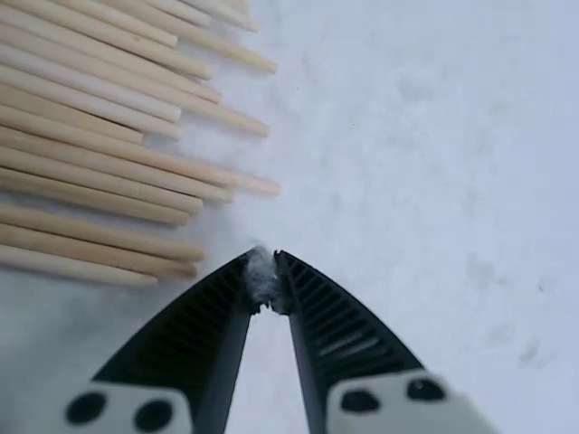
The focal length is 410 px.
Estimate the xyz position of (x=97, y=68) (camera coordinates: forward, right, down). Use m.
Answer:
(0.134, -0.066, -0.049)

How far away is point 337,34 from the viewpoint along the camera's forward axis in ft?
0.549

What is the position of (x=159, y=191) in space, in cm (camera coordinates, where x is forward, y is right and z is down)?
(13.9, -4.7, -0.9)

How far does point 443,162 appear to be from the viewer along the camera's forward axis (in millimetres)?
181

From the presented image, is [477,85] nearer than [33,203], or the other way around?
[33,203]

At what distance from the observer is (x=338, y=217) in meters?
0.161

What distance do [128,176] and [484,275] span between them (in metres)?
0.154

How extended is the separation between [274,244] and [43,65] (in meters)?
0.095

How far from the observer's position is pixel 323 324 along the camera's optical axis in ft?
0.322

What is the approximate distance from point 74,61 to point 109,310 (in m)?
0.082

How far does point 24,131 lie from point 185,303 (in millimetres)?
78

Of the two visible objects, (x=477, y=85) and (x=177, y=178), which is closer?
(x=177, y=178)

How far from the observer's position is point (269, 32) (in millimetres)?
161

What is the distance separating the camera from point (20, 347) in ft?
0.401

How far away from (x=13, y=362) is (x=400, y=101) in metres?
0.167

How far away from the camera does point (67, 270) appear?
0.128 m

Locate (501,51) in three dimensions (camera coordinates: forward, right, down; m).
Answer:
(0.198, 0.098, -0.080)

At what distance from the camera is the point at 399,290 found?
0.553ft

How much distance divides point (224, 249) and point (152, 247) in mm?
26

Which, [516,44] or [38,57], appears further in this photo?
[516,44]

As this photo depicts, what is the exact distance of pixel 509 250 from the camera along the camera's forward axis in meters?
0.190
